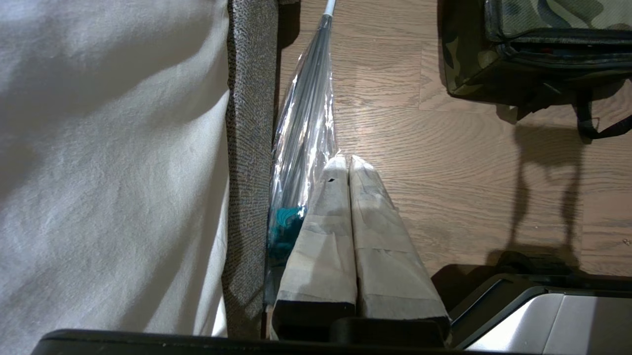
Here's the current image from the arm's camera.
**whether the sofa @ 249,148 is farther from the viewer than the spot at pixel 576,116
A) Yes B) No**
B) No

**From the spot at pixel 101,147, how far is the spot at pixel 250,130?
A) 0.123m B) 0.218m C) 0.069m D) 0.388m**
B) 0.218m

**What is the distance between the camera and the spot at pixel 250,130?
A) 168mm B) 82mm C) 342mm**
C) 342mm

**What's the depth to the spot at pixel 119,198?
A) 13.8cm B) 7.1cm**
A) 13.8cm

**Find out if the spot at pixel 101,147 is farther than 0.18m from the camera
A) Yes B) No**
B) No

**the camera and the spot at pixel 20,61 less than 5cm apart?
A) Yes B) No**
B) No

